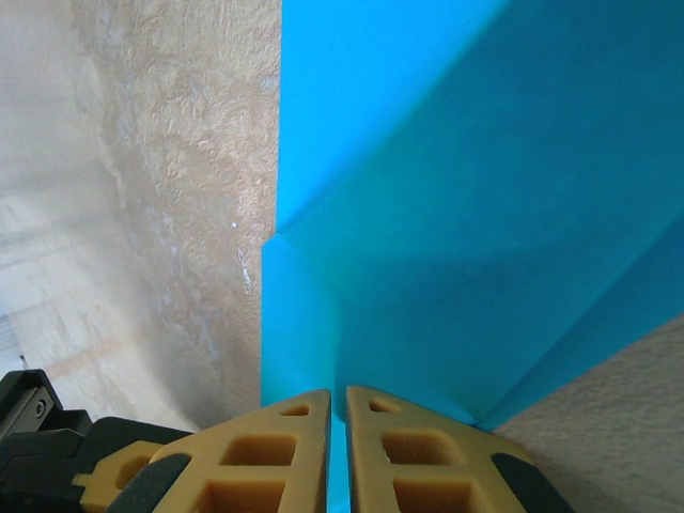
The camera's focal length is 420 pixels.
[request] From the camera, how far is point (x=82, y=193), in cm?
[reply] 17.7 centimetres
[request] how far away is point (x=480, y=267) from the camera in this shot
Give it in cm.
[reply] 6.0 centimetres
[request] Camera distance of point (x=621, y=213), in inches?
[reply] 1.8 inches
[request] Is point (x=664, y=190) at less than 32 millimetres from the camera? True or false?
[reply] False
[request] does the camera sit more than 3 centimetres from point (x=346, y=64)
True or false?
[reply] True
